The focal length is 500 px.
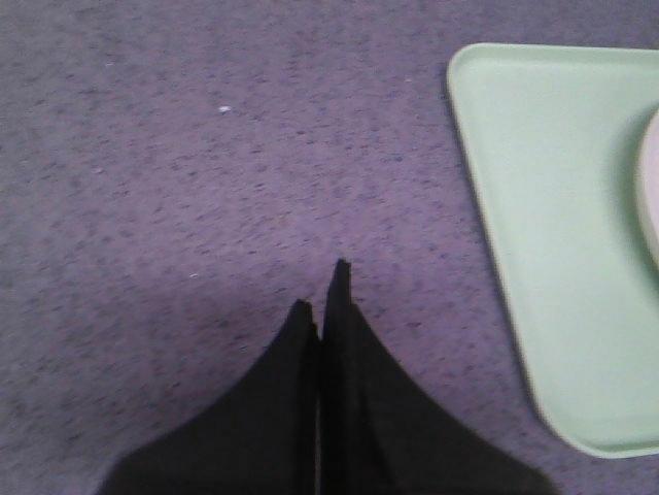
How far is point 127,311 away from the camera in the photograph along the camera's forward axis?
0.847 feet

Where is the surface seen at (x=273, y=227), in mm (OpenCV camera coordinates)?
(-33, 2, 291)

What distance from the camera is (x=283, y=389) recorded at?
3.16 inches

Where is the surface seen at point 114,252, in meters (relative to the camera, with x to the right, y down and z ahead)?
(-0.115, 0.015, 0.270)

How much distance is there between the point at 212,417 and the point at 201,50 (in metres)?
0.309

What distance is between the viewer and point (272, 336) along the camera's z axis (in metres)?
0.264

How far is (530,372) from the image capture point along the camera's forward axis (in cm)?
26.8

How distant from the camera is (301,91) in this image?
33.6 cm

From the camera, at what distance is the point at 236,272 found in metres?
0.276

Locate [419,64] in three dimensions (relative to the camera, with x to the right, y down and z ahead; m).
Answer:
(0.064, -0.114, 0.362)

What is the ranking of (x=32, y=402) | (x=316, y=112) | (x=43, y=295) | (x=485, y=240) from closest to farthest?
1. (x=32, y=402)
2. (x=43, y=295)
3. (x=485, y=240)
4. (x=316, y=112)

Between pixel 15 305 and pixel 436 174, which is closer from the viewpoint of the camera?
pixel 15 305

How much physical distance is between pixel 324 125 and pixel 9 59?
0.196 meters

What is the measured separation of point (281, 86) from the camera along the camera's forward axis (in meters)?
0.335

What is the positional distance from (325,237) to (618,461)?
194 mm

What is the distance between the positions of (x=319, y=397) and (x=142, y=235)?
0.196 meters

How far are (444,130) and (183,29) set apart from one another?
188mm

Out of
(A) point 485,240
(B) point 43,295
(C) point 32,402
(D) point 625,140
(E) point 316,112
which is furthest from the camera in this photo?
(D) point 625,140

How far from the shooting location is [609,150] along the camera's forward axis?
35.1 centimetres

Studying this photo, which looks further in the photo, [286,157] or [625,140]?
[625,140]

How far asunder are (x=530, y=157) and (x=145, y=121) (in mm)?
248

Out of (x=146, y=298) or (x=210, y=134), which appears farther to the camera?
(x=210, y=134)

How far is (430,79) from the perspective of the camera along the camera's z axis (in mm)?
358
